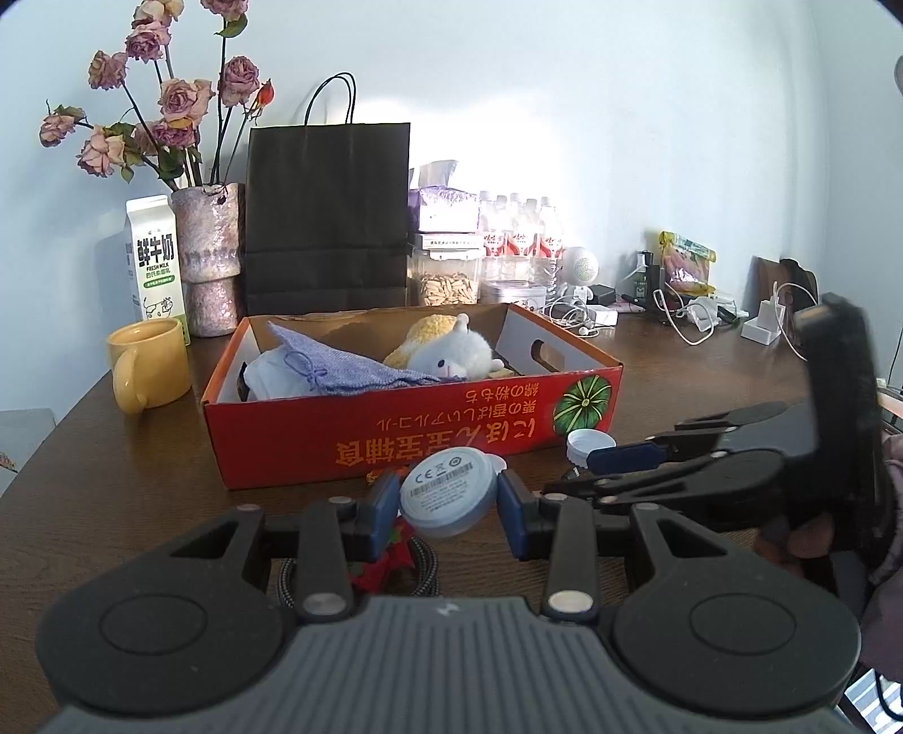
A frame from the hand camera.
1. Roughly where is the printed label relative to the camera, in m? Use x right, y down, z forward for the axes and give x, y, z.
(-0.001, 0.036, 0.131)
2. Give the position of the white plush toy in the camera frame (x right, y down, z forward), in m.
(0.002, -0.019, 0.333)
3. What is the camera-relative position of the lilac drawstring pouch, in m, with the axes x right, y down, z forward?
(-0.077, -0.006, 0.278)
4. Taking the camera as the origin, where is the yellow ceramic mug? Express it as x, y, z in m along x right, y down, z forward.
(-0.309, -0.010, 0.353)
